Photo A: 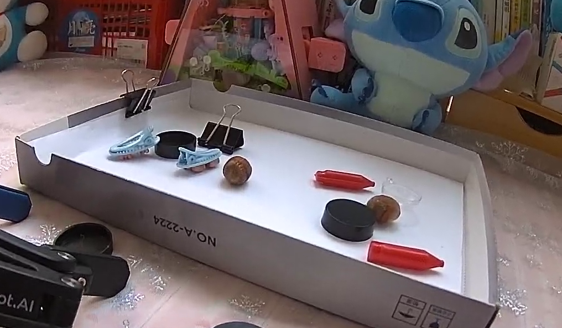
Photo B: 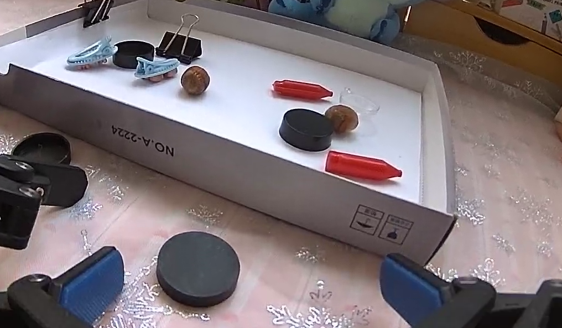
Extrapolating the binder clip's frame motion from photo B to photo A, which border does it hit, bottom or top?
bottom
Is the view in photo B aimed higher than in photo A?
no
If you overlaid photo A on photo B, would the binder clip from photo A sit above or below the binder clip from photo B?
below
